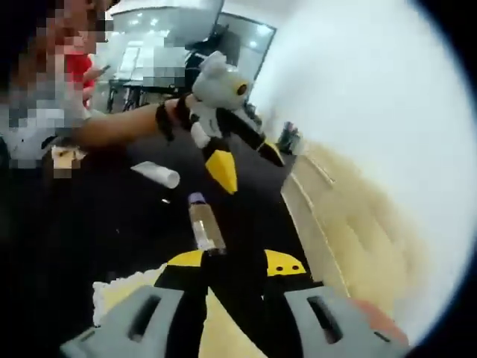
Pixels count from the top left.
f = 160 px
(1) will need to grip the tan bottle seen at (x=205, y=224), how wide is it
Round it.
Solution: 0.03 meters
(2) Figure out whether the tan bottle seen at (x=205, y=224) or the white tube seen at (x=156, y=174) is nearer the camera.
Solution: the tan bottle
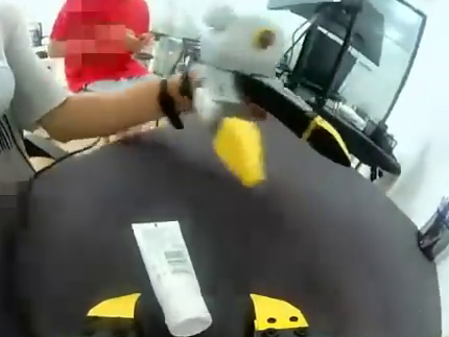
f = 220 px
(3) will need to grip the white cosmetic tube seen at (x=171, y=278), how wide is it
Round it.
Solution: 0.03 meters
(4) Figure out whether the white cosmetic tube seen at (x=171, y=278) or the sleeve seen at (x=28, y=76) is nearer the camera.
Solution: the white cosmetic tube
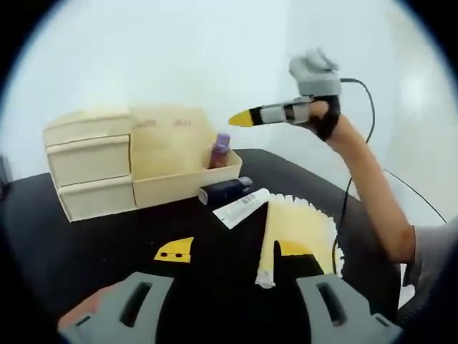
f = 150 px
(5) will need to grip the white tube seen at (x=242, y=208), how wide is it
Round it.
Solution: 0.03 meters
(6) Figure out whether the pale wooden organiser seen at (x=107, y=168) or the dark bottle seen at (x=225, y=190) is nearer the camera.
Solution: the pale wooden organiser
